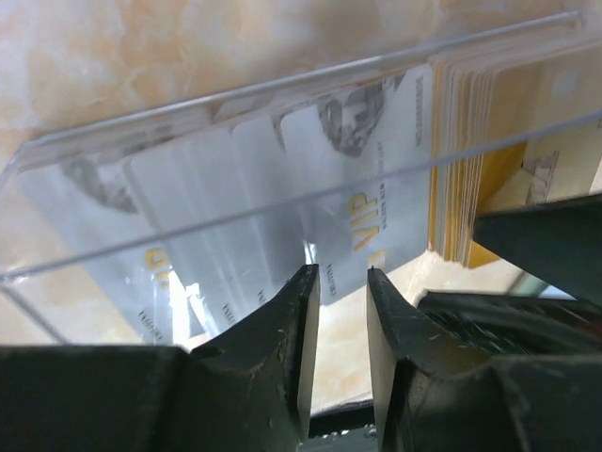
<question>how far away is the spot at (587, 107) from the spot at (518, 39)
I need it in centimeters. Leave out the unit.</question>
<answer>3.3</answer>
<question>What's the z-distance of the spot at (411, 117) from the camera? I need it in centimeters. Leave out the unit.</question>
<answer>13.2</answer>
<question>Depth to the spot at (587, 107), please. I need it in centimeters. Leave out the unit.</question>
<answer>12.8</answer>
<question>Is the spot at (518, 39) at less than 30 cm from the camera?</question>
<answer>yes</answer>
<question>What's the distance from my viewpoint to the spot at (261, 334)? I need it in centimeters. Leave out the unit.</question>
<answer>8.6</answer>
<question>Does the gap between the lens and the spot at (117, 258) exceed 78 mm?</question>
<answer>yes</answer>
